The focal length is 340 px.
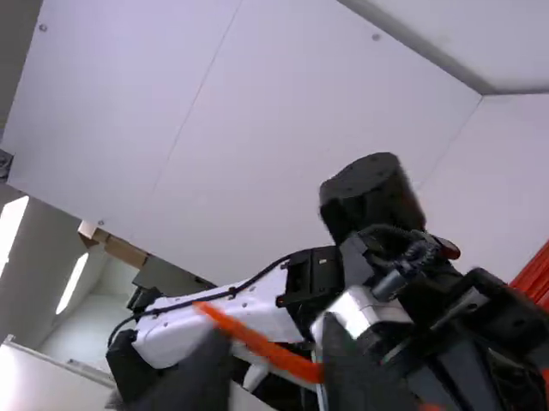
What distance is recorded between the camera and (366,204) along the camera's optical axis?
24.0cm

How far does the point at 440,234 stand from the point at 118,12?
85.3 cm

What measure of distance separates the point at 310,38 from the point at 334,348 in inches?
32.11

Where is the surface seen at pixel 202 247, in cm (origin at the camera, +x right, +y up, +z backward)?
(-19.6, -10.4, -90.9)

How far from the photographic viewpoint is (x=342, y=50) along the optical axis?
0.778 meters

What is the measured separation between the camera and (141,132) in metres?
0.814

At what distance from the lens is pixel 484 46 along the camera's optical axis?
0.646 m

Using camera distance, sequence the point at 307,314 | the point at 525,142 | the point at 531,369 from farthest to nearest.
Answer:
the point at 525,142 → the point at 307,314 → the point at 531,369

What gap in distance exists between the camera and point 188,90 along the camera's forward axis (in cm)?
79.0

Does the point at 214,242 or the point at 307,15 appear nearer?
the point at 307,15

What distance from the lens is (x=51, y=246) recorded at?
3.414 metres

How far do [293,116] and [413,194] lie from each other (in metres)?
0.606

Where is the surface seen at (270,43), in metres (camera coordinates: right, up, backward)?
(-0.011, 0.382, -0.767)

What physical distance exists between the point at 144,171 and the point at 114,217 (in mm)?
150

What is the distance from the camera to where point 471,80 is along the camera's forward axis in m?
0.798

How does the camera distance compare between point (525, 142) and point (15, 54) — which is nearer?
point (525, 142)

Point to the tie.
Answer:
(256,342)

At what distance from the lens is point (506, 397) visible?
0.186 metres
